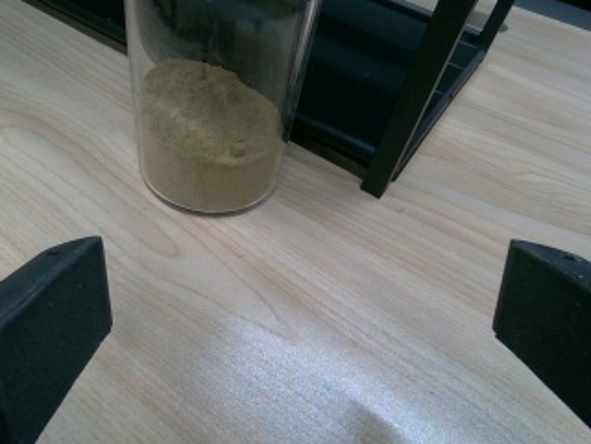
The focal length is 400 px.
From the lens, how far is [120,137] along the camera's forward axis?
0.127 meters

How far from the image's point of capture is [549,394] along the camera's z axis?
0.096 metres

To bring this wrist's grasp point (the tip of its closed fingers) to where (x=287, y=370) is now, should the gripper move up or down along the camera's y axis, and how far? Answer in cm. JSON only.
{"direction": "down", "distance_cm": 2.4}

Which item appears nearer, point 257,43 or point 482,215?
point 257,43

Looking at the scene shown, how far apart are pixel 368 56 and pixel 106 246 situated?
0.428ft

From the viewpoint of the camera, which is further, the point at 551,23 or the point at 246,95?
the point at 551,23

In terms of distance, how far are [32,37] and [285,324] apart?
6.28 inches

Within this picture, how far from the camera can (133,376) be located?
8.0 cm

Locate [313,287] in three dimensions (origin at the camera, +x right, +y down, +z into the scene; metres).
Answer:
(0.004, 0.017, 0.103)

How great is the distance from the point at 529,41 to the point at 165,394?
0.888 feet

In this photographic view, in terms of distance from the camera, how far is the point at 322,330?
96mm

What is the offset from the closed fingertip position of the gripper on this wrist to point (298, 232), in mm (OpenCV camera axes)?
(0, -6, 2)

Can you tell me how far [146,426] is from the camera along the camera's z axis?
75 millimetres

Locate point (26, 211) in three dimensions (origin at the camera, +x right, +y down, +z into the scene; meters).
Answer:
(-0.072, -0.003, 0.101)

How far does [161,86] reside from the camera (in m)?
0.087

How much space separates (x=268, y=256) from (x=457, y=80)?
0.418 feet

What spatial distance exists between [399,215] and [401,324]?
3.8cm

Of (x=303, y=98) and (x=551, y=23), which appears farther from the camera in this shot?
(x=551, y=23)

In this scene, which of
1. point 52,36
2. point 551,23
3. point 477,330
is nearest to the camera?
point 477,330

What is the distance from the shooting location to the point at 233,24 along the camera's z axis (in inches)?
3.02

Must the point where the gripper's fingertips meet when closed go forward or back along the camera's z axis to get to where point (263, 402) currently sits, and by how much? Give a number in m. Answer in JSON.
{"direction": "back", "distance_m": 0.031}

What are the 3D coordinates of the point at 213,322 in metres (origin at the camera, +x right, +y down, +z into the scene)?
(-0.019, 0.023, 0.091)

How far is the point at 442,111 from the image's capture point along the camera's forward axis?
0.169m

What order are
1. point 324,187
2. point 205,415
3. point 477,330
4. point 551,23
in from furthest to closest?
point 551,23 → point 324,187 → point 477,330 → point 205,415

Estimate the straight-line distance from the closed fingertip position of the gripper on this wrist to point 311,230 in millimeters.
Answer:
8

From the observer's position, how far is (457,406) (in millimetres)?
90

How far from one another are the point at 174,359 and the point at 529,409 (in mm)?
79
